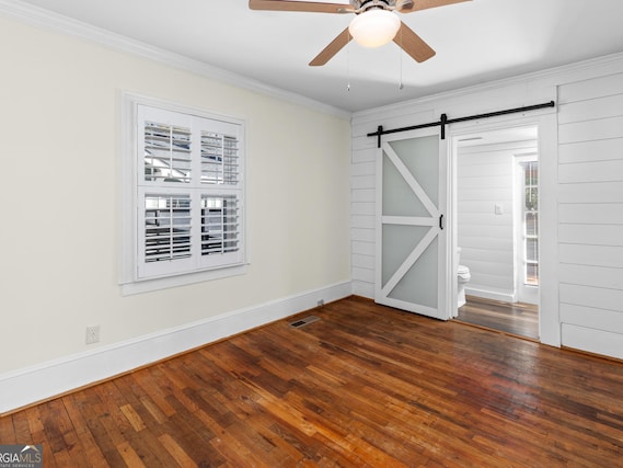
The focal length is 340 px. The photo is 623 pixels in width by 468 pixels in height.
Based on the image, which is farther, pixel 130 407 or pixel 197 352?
pixel 197 352

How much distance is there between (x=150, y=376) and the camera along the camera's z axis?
2723mm

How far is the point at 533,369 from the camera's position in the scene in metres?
2.73

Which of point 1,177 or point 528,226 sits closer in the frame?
point 1,177

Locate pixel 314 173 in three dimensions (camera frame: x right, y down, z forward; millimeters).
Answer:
(48, -789, 4399)

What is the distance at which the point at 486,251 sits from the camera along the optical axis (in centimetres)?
486

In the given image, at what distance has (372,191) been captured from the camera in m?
4.71

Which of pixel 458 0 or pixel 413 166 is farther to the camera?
pixel 413 166

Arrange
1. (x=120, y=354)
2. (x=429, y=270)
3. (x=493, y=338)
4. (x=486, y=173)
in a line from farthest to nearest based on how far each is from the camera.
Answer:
(x=486, y=173)
(x=429, y=270)
(x=493, y=338)
(x=120, y=354)

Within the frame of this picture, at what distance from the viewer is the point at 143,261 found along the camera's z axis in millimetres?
2854

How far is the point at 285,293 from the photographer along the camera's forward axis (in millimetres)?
4076

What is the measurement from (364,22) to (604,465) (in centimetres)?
253

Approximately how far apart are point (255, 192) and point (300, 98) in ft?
4.42

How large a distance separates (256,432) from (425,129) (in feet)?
11.8

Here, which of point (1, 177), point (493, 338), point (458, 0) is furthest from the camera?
point (493, 338)

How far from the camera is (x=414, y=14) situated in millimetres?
2291

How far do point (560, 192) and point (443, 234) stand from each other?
1201 millimetres

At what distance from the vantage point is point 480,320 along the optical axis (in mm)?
3931

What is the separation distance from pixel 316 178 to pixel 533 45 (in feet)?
8.52

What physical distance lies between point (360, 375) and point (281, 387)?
639mm

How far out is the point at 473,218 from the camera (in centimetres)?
499

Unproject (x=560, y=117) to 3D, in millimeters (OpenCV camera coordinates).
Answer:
(2359, -1100, 3100)

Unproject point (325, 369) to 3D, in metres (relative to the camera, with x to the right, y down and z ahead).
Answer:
(0.12, 1.13, 2.79)
